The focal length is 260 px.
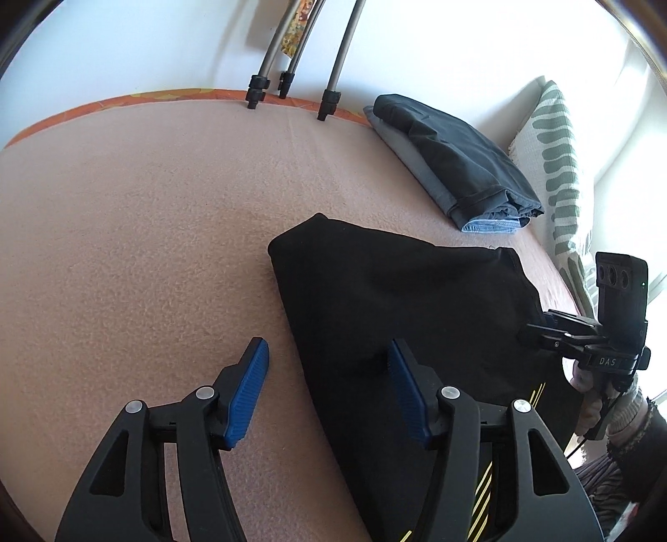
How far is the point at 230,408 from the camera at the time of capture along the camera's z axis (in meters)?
0.068

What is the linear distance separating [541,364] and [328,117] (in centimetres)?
43.1

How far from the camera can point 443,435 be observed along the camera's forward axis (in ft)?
0.195

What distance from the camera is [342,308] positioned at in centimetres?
12.9

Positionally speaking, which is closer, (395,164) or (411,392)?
(411,392)

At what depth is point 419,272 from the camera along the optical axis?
16.5 cm

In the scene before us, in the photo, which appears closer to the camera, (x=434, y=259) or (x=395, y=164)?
(x=434, y=259)

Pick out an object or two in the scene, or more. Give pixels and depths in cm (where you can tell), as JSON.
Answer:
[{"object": "green-striped pillow", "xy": [555, 167]}, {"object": "pink blanket", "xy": [146, 229], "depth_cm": 13.7}]

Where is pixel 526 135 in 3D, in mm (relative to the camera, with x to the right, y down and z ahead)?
(546, -390, 467)

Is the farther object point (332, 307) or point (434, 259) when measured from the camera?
point (434, 259)

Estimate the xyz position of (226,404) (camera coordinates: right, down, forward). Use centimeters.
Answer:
(-3.2, 4.0, 6.9)

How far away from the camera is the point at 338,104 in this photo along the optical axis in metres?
0.420

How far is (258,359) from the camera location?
103mm

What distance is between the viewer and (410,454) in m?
0.098

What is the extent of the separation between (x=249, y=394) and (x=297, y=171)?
200 millimetres

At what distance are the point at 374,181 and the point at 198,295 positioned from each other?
0.218 metres

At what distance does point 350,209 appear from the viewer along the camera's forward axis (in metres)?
0.219

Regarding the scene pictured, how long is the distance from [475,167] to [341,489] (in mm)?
335
